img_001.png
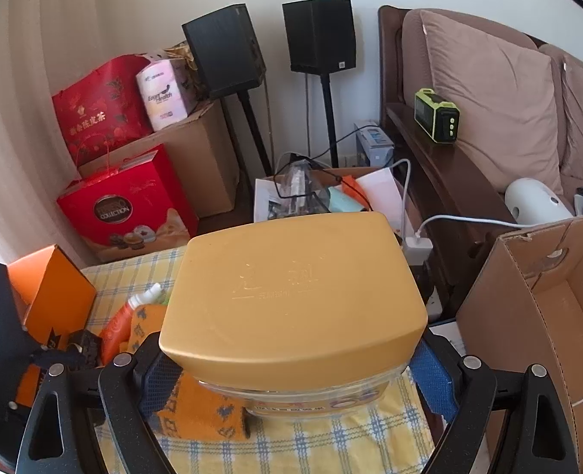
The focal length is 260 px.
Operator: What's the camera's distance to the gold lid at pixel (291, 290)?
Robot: Approximately 3.3 inches.
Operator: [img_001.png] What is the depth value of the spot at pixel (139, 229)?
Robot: Approximately 21.3 inches.
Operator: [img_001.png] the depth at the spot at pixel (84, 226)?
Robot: Approximately 19.9 inches.
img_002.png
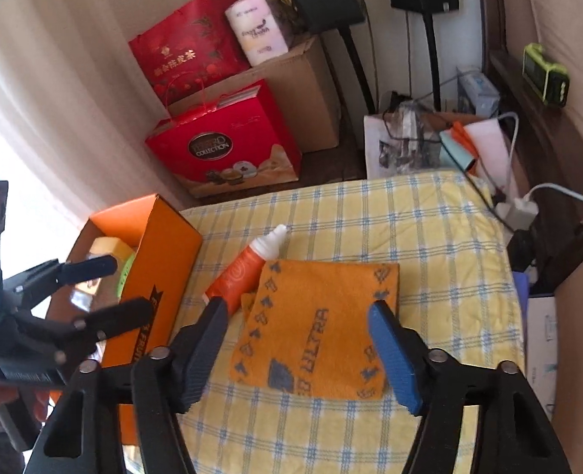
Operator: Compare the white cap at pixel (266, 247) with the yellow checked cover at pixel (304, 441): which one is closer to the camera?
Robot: The yellow checked cover.
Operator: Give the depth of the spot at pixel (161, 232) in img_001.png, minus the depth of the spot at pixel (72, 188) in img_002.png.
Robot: 8.3 inches.
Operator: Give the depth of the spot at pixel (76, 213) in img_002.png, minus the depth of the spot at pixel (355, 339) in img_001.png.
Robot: 11.0 inches.
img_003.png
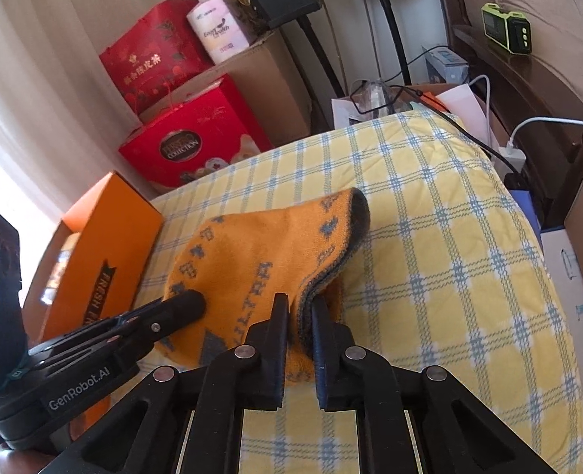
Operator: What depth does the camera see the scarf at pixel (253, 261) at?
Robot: Approximately 6.5 inches.
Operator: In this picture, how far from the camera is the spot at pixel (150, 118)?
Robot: Approximately 20.9 inches.
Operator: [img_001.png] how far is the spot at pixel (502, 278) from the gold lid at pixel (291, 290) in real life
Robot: Approximately 7.8 inches.
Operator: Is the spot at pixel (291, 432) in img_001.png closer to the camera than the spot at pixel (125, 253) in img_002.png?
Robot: Yes.
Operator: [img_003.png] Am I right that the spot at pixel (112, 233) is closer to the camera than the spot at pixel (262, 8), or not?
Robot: Yes.
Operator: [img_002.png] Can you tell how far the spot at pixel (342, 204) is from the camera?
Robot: Approximately 11.5 inches.
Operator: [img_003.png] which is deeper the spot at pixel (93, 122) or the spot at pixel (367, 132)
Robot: The spot at pixel (93, 122).
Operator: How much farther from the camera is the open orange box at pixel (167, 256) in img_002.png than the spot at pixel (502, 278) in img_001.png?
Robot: 4.0 inches.
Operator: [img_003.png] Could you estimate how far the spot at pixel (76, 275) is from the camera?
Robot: Approximately 6.8 inches.
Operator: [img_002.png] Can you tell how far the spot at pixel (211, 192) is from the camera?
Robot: Approximately 26.1 inches.
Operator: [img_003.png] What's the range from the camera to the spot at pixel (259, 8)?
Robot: Approximately 16.7 inches.
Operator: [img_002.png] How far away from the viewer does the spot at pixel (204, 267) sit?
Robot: Approximately 12.4 inches.
